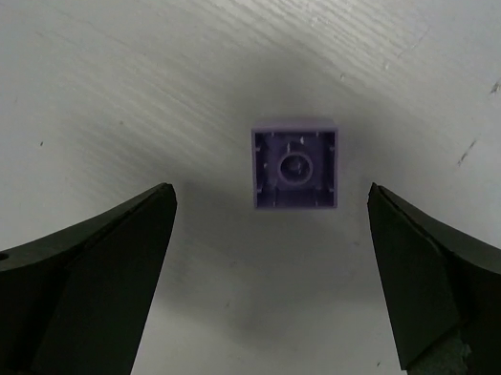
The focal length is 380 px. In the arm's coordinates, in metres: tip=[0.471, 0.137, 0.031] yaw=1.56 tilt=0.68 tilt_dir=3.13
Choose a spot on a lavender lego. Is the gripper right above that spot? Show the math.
Lavender lego: pixel (294, 168)
Where the gripper would land: (271, 193)
Offset right in the image: about 0.009 m
Offset up in the image: about 0.012 m
Image right, in the arm's axes = (cos(yaw), sin(yaw)) = (cos(1.56), sin(1.56)) = (0.011, 1.000)
Image up, in the arm's axes = (-sin(yaw), cos(yaw)) = (-1.000, 0.011)
Move = offset right * image right + offset up * image up = 0.009 * (0.011, 1.000) + 0.012 * (-1.000, 0.011) = (-0.012, 0.009) m
Goal = tip + move = (0.471, 0.137) + (-0.012, 0.009) = (0.459, 0.146) m
Length of the move = sqrt((-0.012)^2 + 0.009^2) = 0.015 m
Lined up (within 0.02 m)? 0.015 < 0.02, so yes
